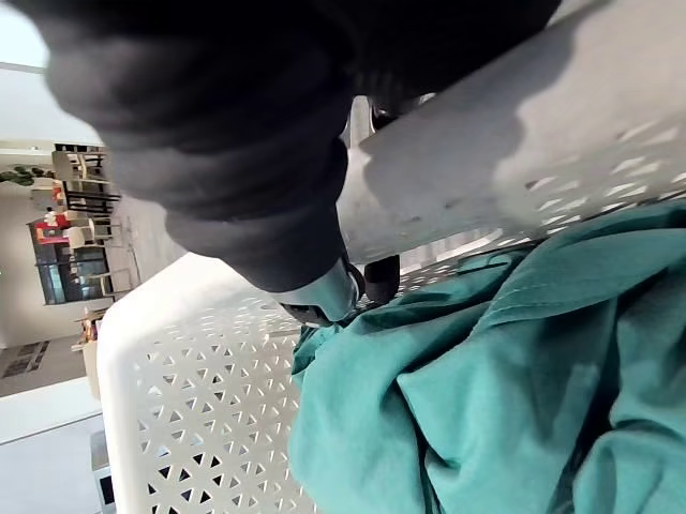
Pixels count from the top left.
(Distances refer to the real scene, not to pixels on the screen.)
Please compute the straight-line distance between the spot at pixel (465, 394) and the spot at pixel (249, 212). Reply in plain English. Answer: They're about 0.091 m apart.
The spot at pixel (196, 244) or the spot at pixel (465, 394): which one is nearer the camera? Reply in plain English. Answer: Going with the spot at pixel (196, 244).
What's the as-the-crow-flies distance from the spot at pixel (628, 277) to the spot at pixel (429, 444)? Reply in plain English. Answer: About 0.085 m apart.
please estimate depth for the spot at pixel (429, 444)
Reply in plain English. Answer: 0.117 m, roughly.
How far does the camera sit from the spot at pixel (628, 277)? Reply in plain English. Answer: Looks like 0.098 m.
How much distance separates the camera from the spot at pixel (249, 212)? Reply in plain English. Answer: Somewhere near 0.055 m.
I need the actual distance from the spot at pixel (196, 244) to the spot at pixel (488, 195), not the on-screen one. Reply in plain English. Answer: I get 0.062 m.
